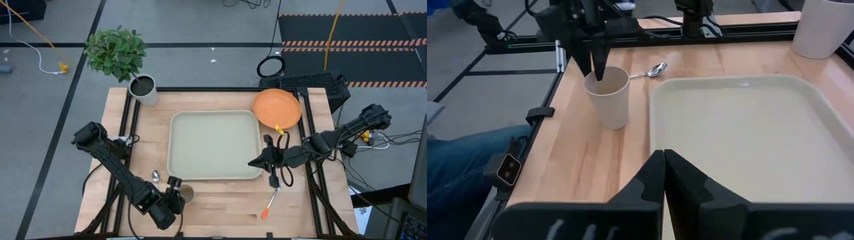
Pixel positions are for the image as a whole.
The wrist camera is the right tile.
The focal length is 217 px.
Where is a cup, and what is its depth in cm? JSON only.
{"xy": [607, 96], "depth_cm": 35.0}
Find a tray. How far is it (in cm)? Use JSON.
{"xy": [761, 133], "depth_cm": 39.7}
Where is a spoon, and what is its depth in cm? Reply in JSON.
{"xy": [652, 71], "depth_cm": 54.0}
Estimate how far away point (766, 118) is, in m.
0.419
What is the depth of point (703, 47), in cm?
60.4
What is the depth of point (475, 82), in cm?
205.1
